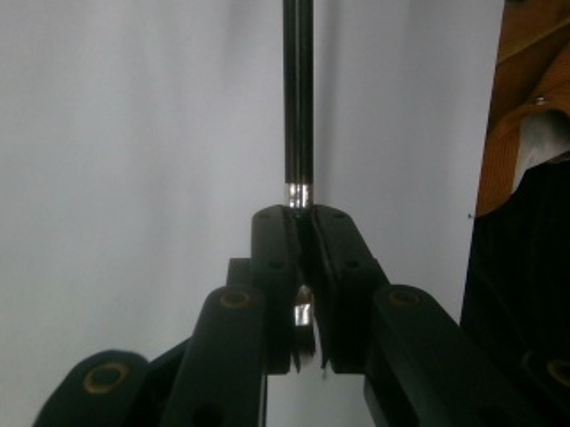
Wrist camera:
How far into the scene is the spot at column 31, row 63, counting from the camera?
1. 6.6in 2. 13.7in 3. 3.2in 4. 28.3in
1
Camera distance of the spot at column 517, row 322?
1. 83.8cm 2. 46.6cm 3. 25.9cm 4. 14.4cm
3
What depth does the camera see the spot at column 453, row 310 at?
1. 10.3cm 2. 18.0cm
2
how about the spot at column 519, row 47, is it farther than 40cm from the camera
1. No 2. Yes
1
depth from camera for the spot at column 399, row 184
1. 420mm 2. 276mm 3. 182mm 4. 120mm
3
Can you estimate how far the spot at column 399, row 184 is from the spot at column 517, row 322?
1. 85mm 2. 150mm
2
